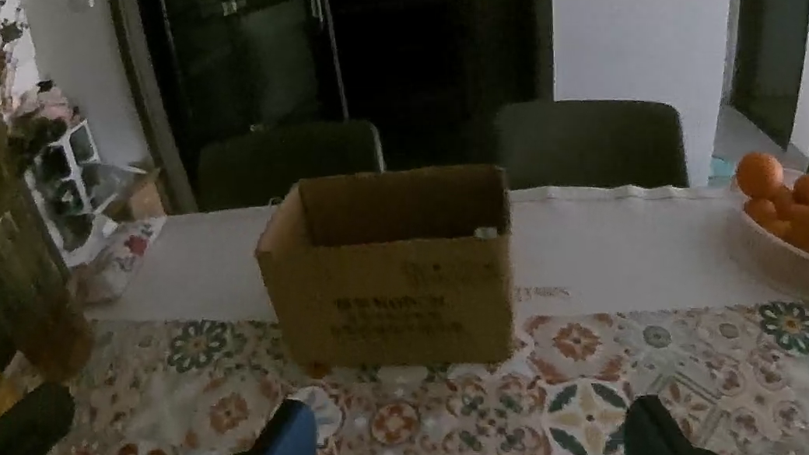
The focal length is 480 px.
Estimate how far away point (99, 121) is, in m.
1.489
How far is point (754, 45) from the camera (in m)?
2.715
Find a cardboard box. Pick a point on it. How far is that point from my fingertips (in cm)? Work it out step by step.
Where the fingertips would meet: at (472, 407), depth ~ 12.9 cm
Cardboard box: at (393, 267), depth ~ 41.0 cm
Forward = object depth - fingertip depth = 41.0 - 12.9 = 28.1 cm
Right of the fingertips ~ -6.6 cm
Down from the fingertips ~ -4.3 cm
Distance = sqrt(forward**2 + right**2 + down**2) = sqrt(28.1**2 + (-6.6)**2 + (-4.3)**2) = 29.2 cm
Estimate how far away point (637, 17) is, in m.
1.287
